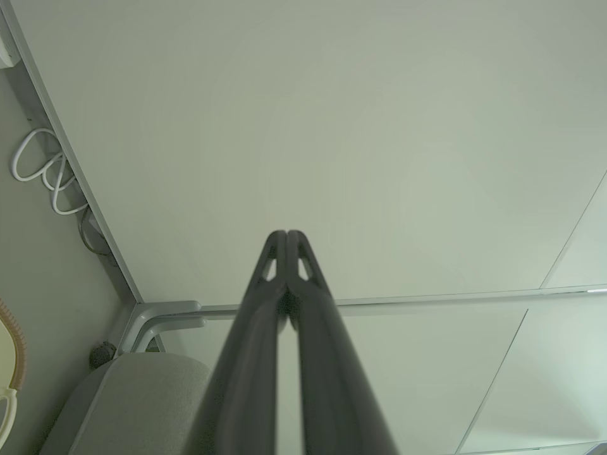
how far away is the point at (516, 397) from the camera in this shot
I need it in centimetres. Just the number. 120.7
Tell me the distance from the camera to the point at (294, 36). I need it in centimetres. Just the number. 51.0
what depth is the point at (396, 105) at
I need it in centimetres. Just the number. 58.7
